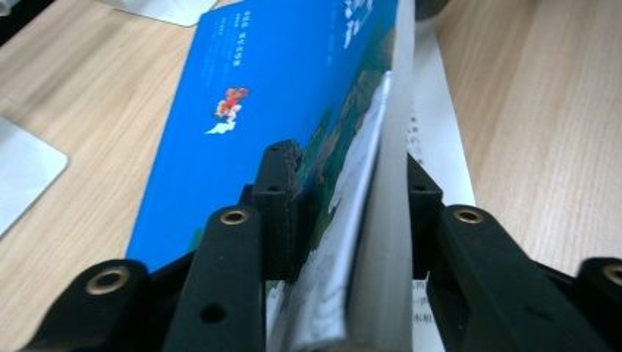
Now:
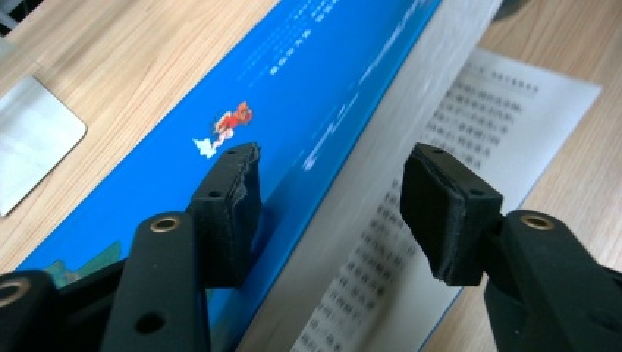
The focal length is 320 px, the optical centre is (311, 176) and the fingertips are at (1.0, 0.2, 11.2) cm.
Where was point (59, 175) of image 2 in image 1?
[43, 207]
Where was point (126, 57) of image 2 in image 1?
[104, 90]
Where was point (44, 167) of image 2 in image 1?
[24, 202]
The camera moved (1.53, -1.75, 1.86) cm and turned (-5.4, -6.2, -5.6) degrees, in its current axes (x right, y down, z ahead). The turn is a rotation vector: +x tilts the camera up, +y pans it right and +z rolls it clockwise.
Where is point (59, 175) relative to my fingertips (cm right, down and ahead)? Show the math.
Same point in image 1: (43, 207)
Lens distortion: small
Without the rotation = (43, 207) rotated by (5.4, 6.2, 5.6) degrees = (97, 153)
Shift in x = 97 - 59 = 38 px
Pixels from centre = 97 - 311 = -214 px
Depth = (focal length × move right - pixels from centre × move ahead) / shift = (320 × 1.53 - (-214) × 1.86) / 38 = (489.6 - (-398.04)) / 38 = 887.64 / 38 = 23.4 cm
Right of the camera ≈ -18.7 cm
Down from the camera ≈ -0.1 cm
Offset = (right, down, depth) - fingertips = (-18.7, -0.1, 23.4) - (1.0, 0.2, 11.2) = (-19.7, -0.3, 12.2) cm
Would the fingertips close on that exact spot? no
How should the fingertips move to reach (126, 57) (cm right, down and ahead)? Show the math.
Same point in image 1: (104, 90)
Lens distortion: small
Without the rotation = (104, 90) rotated by (5.4, 6.2, 5.6) degrees = (155, 45)
Shift in x = 155 - 126 = 29 px
Pixels from centre = 155 - 311 = -156 px
Depth = (focal length × move right - pixels from centre × move ahead) / shift = (320 × 1.53 - (-156) × 1.86) / 29 = (489.6 - (-290.16)) / 29 = 779.76 / 29 = 26.9 cm
Right of the camera ≈ -15.7 cm
Down from the camera ≈ -10.1 cm
Offset = (right, down, depth) - fingertips = (-15.7, -10.1, 26.9) - (1.0, 0.2, 11.2) = (-16.7, -10.3, 15.7) cm
Would the fingertips close on that exact spot? no
